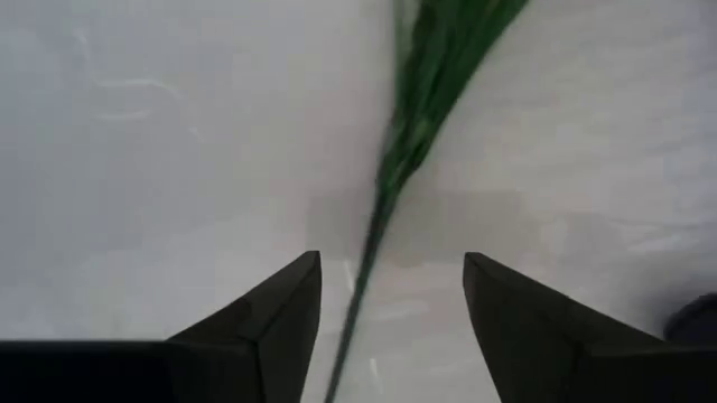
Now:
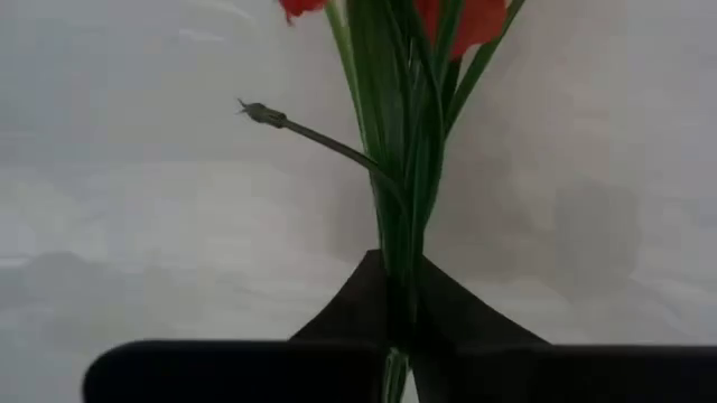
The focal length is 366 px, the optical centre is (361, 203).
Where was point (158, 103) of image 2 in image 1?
[92, 103]
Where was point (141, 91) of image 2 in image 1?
[75, 97]
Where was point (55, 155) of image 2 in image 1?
[6, 175]
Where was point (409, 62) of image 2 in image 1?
moved
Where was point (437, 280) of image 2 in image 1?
on the gripper
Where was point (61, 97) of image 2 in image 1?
[2, 124]
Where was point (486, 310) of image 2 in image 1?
on the gripper
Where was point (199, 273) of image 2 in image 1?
[159, 233]
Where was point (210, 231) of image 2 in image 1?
[159, 194]
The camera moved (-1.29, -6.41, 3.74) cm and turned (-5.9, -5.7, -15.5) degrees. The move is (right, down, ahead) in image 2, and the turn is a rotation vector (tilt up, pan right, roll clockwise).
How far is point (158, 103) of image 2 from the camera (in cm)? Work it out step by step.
Match in image 1: (92, 103)
Lens distortion: small
Corrected for the turn = (92, 103) rotated by (5.9, 5.7, 15.5) degrees = (174, 6)
Shift in y = 6 - 103 = -97 px
Pixels from centre = 6 - 203 = -197 px
Depth = (focal length * move down - pixels from centre * move ahead) / shift = (366 * (-6.41) - (-197) * 3.74) / (-97) = (-2346.06 - (-736.78)) / (-97) = -1609.28 / (-97) = 16.6 cm
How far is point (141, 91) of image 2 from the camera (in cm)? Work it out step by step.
Match in image 1: (75, 97)
Lens distortion: small
Corrected for the turn = (75, 97) rotated by (5.9, 5.7, 15.5) degrees = (160, -4)
Shift in y = -4 - 91 = -95 px
Pixels from centre = -4 - 203 = -207 px
Depth = (focal length * move down - pixels from centre * move ahead) / shift = (366 * (-6.41) - (-207) * 3.74) / (-95) = (-2346.06 - (-774.18)) / (-95) = -1571.88 / (-95) = 16.5 cm
